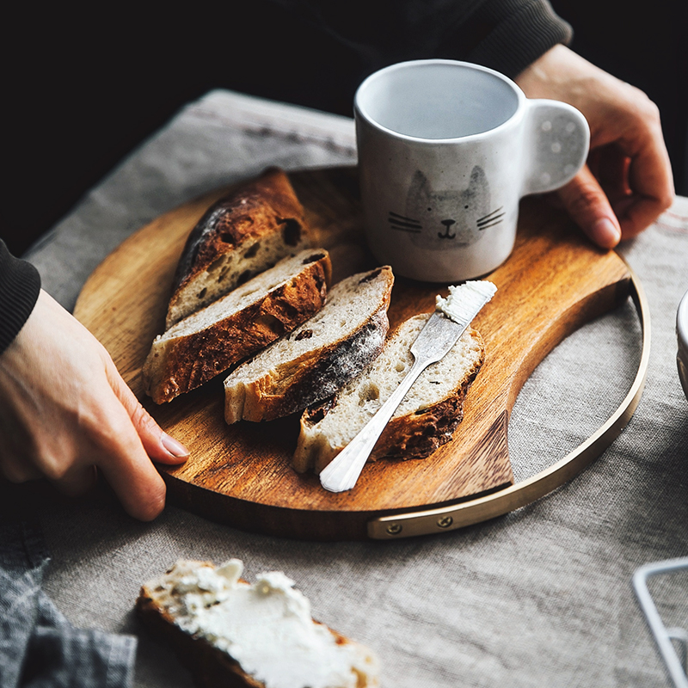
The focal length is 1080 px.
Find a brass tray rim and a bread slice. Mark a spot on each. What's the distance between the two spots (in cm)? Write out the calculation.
Brass tray rim: at (540, 478), depth ≈ 53.9 cm
Bread slice: at (414, 410), depth ≈ 54.6 cm
Gap in the image plane ≈ 7.1 cm
Depth gap = 54.6 − 53.9 = 0.7 cm
Distance = √(gap in the image plane² + depth gap²) = √(7.1² + 0.7²) = 7.1 cm
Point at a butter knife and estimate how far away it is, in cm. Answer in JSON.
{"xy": [423, 358], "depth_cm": 57.3}
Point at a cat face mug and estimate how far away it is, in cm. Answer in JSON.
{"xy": [456, 164], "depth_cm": 59.6}
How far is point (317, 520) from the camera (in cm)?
53.0
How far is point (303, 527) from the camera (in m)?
0.535
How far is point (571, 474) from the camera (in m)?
0.555
